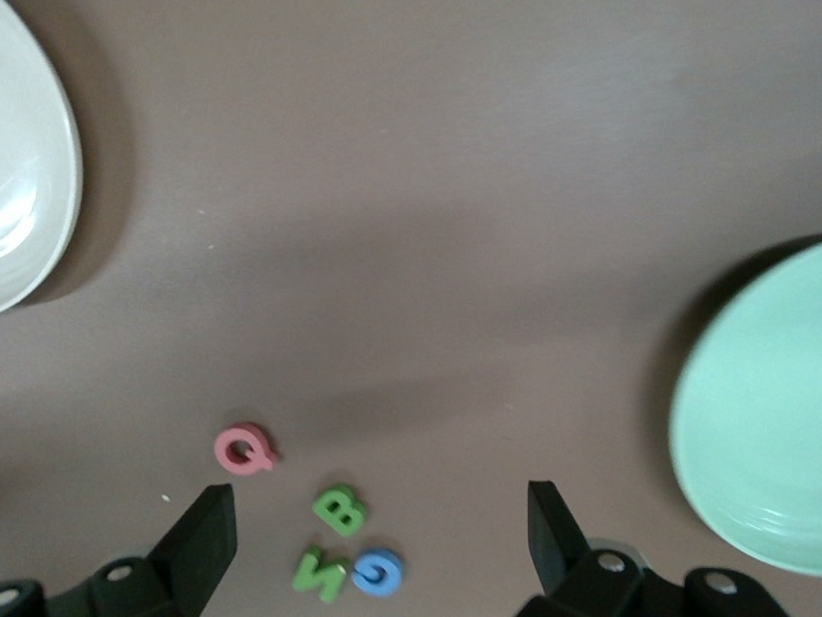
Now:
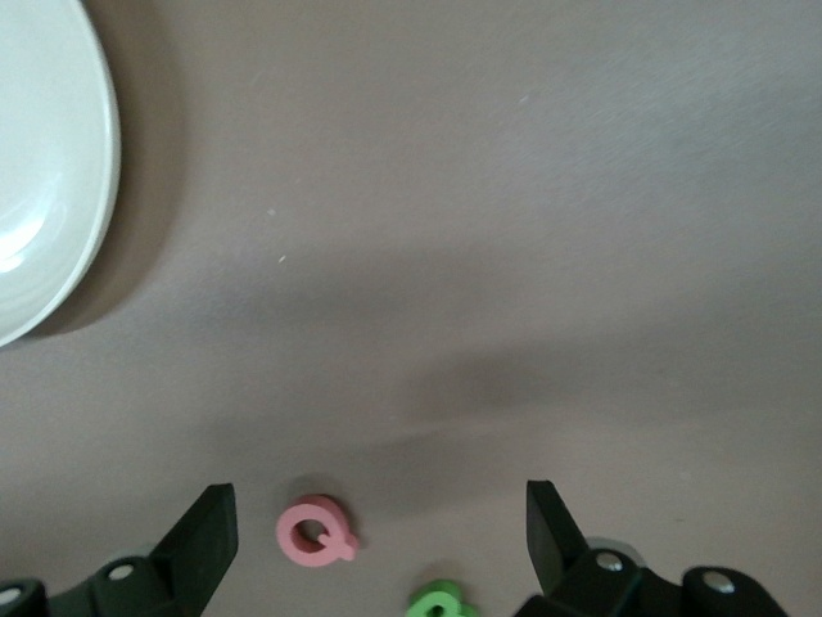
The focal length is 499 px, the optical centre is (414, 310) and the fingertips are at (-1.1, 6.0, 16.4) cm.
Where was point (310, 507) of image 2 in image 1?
[240, 431]
